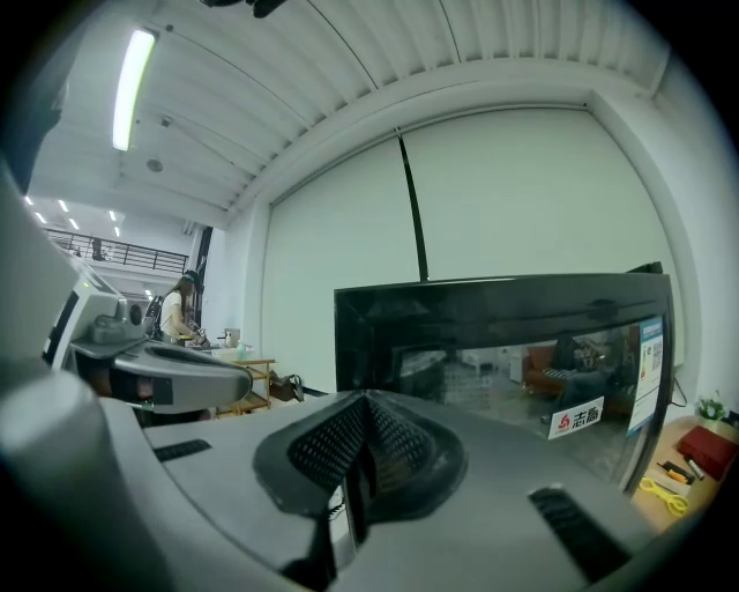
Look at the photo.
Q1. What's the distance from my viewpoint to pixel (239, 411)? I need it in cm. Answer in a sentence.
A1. From the lens, pixel (239, 411) is about 95 centimetres away.

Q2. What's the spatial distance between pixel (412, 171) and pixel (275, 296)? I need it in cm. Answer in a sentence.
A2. distance from pixel (412, 171) to pixel (275, 296) is roughly 162 centimetres

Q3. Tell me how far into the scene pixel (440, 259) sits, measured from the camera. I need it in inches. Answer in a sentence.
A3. Pixel (440, 259) has a depth from the camera of 37 inches.

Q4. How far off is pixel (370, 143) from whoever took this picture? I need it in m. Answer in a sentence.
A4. Pixel (370, 143) is at a depth of 1.20 metres.

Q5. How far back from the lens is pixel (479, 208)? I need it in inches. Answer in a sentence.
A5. In camera coordinates, pixel (479, 208) has a depth of 32 inches.

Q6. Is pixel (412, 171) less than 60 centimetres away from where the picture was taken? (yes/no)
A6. no

